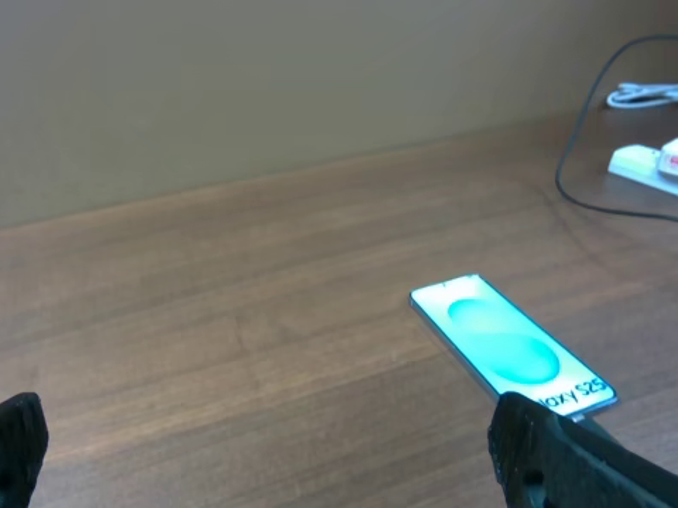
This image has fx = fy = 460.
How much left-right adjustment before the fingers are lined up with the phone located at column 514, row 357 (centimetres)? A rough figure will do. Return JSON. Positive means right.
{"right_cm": 17}

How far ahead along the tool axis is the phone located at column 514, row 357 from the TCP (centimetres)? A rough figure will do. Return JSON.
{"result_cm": 19}

